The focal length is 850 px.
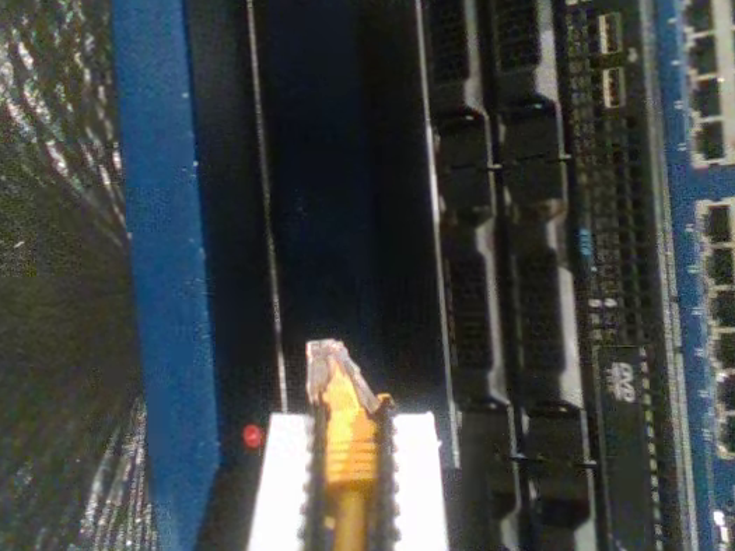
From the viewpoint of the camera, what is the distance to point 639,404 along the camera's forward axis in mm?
296

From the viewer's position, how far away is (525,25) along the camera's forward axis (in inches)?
11.99

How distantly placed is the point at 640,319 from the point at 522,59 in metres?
0.101

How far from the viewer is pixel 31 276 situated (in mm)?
296

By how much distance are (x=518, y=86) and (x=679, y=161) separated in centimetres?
6.2

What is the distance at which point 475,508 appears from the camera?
1.096 ft

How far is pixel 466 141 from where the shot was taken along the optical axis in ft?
1.070

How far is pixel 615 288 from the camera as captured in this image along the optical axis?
0.975 feet

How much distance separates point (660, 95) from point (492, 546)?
0.581 feet

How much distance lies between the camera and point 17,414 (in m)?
0.293

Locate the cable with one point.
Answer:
[347, 480]

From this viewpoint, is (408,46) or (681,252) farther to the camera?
(408,46)

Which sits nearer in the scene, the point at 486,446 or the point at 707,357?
the point at 707,357

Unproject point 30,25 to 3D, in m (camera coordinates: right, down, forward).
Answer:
(-0.116, -0.086, 0.292)

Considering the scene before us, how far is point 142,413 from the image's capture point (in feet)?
1.096

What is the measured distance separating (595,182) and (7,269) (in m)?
0.204

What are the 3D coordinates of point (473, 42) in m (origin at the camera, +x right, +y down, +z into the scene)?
(0.040, -0.087, 0.316)

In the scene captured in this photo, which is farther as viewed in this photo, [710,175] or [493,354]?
[493,354]
